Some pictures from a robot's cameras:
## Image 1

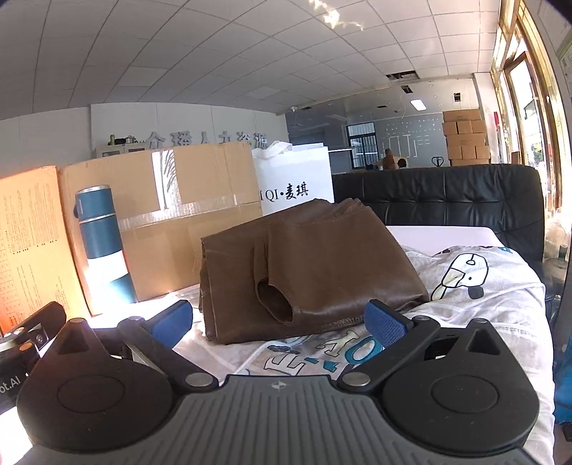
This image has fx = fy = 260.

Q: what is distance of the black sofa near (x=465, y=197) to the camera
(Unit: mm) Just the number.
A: 1162
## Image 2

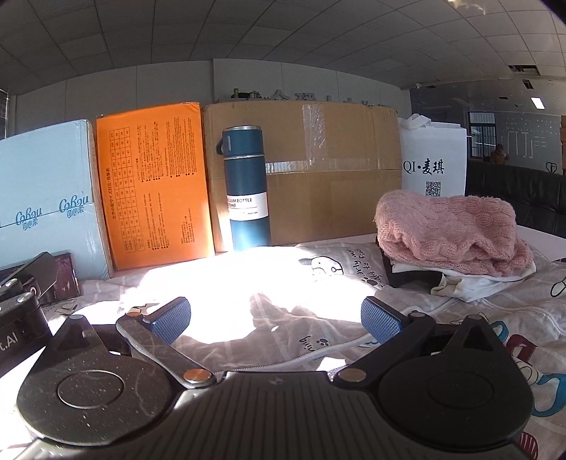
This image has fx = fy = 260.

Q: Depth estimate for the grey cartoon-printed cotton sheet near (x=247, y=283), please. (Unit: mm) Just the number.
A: 307
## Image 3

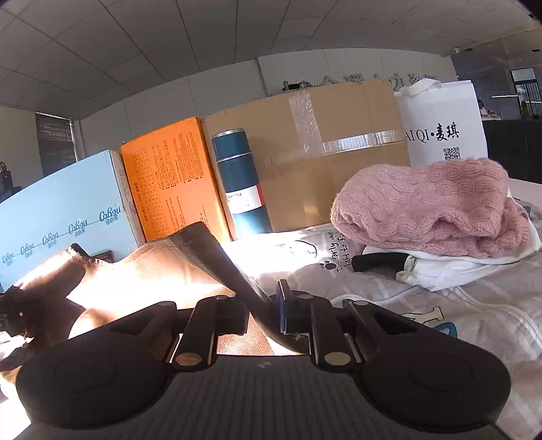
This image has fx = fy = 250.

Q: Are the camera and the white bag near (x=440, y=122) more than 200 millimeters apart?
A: Yes.
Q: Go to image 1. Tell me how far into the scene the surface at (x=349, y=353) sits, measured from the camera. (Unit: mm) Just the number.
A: 215
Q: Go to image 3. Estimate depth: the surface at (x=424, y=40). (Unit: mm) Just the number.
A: 2847
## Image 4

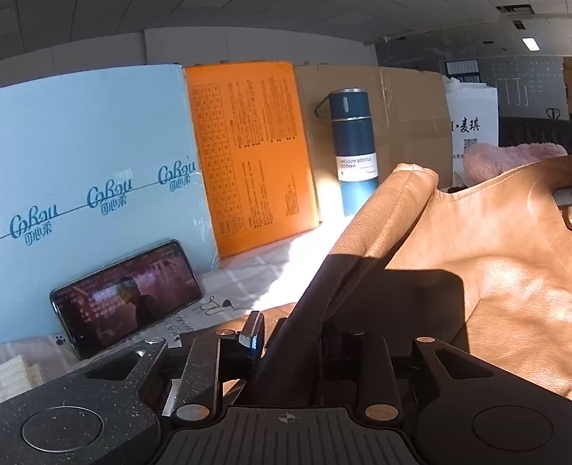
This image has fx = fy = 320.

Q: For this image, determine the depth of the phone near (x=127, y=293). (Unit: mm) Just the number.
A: 287
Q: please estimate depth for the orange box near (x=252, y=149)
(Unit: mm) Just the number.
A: 453
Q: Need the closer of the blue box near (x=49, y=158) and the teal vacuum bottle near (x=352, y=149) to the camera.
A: blue box
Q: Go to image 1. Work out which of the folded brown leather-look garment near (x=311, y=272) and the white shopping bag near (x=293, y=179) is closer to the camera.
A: folded brown leather-look garment
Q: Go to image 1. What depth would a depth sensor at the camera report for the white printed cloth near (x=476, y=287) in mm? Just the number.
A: 220
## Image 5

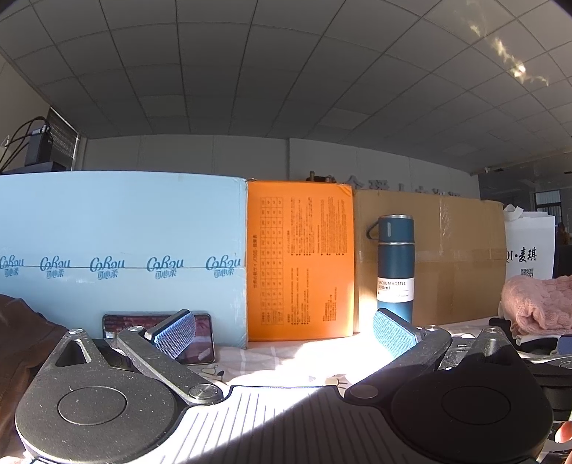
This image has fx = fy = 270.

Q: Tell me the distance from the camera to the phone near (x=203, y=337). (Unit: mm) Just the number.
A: 344
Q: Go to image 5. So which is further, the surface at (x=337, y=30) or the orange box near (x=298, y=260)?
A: surface at (x=337, y=30)
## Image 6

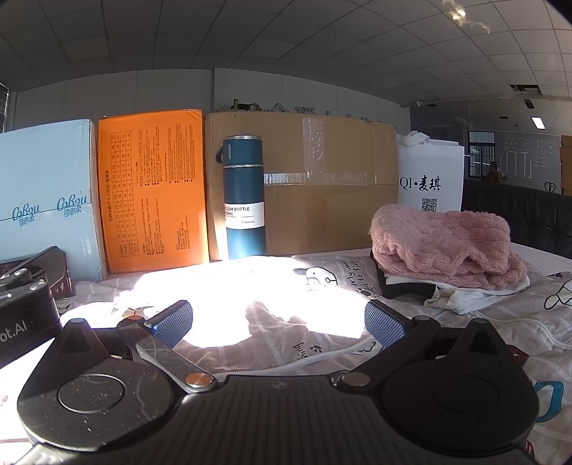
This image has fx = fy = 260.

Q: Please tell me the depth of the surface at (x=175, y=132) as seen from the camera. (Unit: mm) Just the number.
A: 402
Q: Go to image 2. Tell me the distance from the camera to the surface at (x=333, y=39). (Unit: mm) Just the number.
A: 2778
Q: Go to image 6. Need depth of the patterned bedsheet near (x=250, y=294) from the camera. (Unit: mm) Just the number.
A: 303
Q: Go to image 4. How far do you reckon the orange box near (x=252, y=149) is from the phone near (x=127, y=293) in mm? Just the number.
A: 266
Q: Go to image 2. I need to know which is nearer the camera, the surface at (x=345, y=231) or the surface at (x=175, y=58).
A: surface at (x=345, y=231)
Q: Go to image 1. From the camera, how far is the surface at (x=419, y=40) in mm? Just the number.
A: 2343
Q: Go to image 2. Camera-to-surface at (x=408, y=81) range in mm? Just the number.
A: 4128
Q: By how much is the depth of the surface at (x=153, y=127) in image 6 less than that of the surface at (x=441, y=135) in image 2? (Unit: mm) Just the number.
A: 120
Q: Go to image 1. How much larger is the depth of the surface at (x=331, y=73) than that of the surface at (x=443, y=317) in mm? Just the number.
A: 3420
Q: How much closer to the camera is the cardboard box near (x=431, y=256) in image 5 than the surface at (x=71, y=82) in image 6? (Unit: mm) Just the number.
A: 1981
